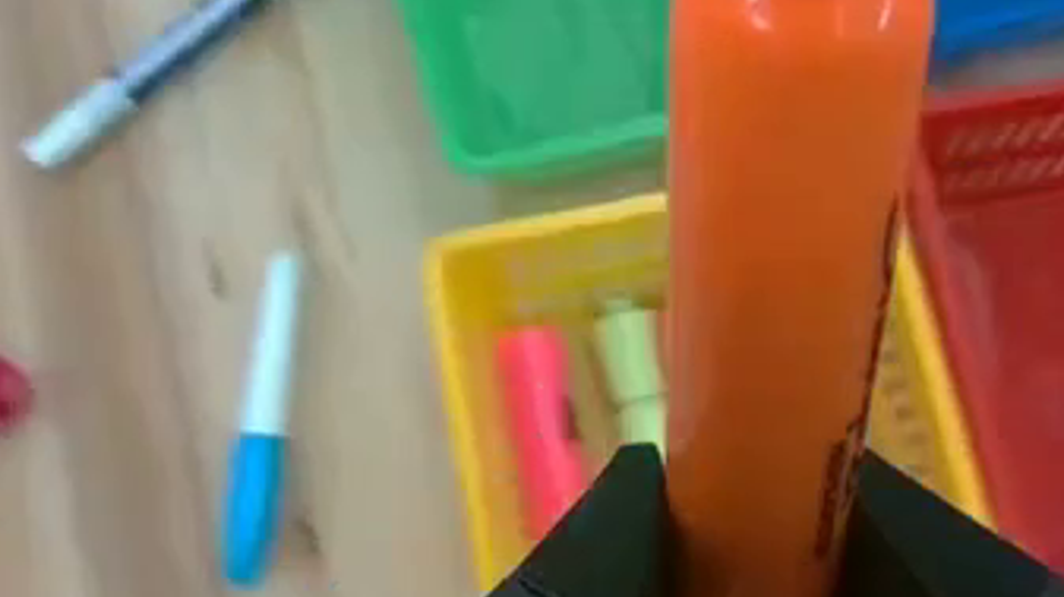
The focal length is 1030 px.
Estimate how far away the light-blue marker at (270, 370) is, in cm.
27.4
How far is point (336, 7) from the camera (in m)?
0.307
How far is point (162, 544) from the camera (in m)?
0.270
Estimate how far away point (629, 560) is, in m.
0.078
